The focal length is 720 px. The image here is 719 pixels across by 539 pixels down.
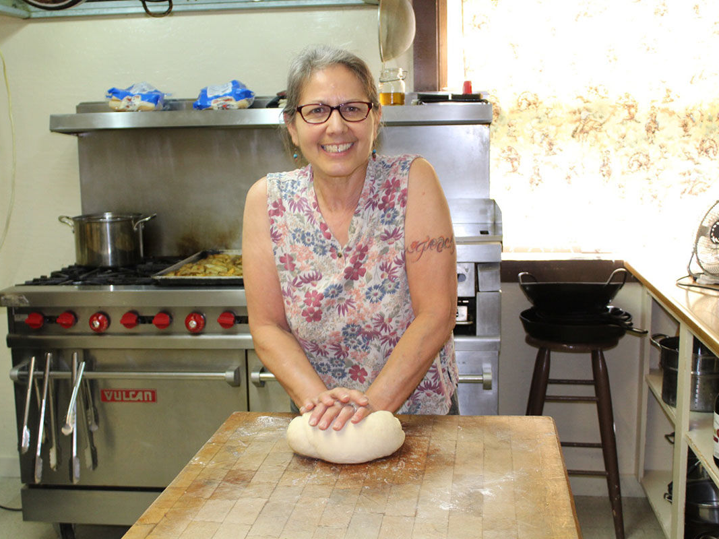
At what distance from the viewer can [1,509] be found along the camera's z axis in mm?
2783

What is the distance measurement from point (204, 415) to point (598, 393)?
52.6 inches

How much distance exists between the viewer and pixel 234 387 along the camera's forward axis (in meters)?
2.30

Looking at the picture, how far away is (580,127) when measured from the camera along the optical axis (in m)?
2.79

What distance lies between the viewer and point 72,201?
115 inches

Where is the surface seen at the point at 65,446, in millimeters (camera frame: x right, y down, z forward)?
(-971, 584, 2361)

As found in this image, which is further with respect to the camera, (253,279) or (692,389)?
(692,389)

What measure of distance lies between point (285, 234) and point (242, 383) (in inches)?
36.7

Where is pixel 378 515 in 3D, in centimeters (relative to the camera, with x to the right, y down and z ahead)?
(3, 35, 103)

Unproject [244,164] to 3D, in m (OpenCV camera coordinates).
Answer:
(-0.45, -0.42, 2.84)

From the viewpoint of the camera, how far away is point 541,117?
280cm

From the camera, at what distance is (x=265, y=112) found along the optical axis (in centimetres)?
247

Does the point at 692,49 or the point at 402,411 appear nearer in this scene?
the point at 402,411

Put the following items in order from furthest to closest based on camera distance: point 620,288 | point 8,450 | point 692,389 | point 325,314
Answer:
point 8,450 → point 620,288 → point 692,389 → point 325,314

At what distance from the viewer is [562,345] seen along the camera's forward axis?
2386mm

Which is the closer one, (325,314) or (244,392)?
(325,314)

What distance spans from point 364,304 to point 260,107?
148 centimetres

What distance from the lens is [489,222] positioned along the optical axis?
2.76 meters

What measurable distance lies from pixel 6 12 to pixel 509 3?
74.5 inches

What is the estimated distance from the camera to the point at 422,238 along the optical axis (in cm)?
146

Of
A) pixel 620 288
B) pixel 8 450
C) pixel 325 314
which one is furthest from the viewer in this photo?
pixel 8 450

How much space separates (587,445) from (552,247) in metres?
0.78

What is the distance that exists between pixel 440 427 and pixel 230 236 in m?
1.72
